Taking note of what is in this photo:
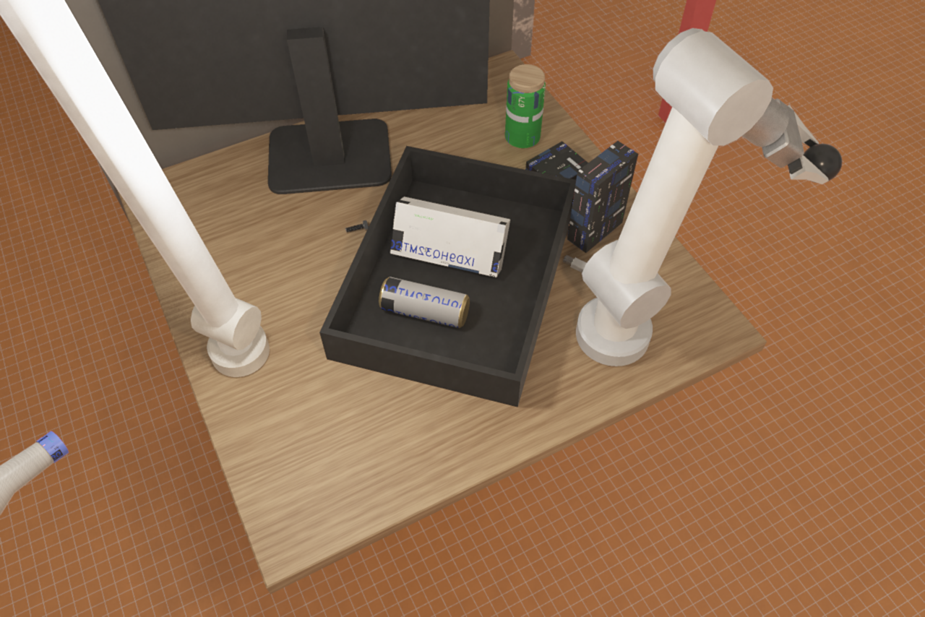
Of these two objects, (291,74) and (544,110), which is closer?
(291,74)

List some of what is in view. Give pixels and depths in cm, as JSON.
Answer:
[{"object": "bolt", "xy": [358, 227], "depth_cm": 138.3}, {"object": "ball", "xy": [824, 159], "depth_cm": 116.0}]

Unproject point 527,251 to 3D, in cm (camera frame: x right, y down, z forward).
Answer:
(10.8, -9.6, 136.1)

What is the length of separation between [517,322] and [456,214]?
19.4cm

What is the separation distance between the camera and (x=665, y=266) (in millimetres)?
1344

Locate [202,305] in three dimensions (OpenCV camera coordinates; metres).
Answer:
(-0.347, -0.004, 1.090)

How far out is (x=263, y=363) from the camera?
1235 mm

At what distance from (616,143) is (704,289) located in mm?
276

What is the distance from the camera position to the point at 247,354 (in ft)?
3.970

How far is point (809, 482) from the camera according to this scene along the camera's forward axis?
6.453 ft

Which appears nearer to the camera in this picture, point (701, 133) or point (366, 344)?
point (701, 133)

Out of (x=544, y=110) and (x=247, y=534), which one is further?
(x=544, y=110)

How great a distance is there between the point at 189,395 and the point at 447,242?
1.110 metres

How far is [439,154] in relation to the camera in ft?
4.566

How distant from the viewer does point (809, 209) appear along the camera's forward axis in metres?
2.469

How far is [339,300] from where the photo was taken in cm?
121.6

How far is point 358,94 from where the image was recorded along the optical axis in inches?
54.31

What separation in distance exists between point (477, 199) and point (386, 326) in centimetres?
30.5
